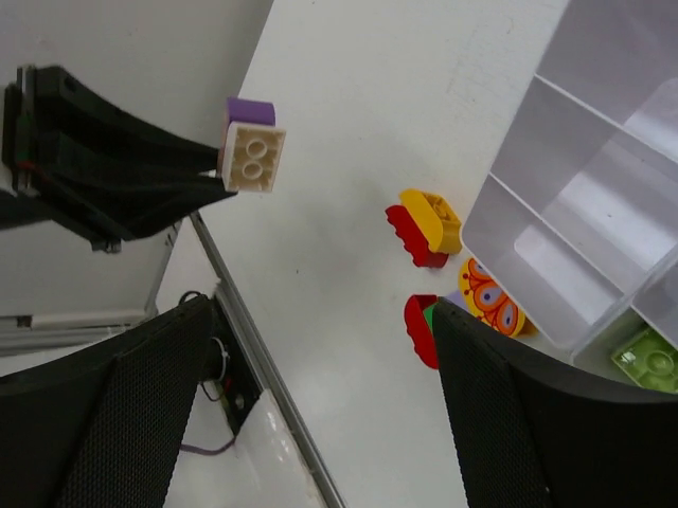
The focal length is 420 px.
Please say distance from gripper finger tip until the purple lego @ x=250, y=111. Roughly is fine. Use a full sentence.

From the end effector fingertips to the purple lego @ x=250, y=111 it is 172 millimeters.

